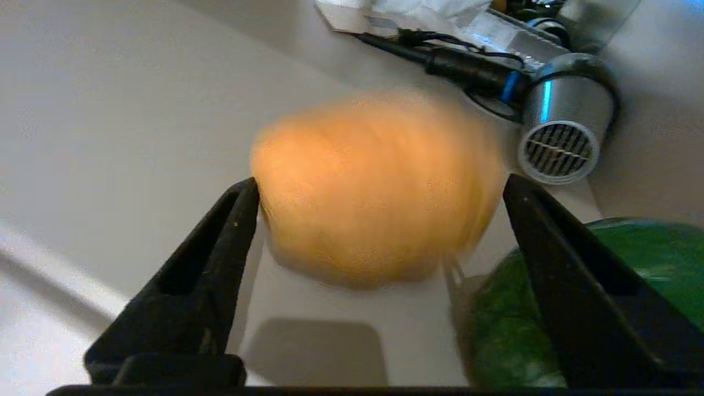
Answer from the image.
Figure out whether the surface at [575, 172] or the surface at [457, 97] is nearer the camera. -> The surface at [575, 172]
Figure out whether the surface at [680, 157] or the surface at [478, 45] is nearer the camera. -> The surface at [680, 157]
Figure out whether the surface at [575, 186] or the surface at [569, 121] is nearer the camera. -> The surface at [569, 121]
Distance, the surface at [575, 186] to the surface at [575, 172]? (in metres) -> 0.032 metres
Say the depth of the surface at [562, 152]. (in metres) -> 0.272 metres
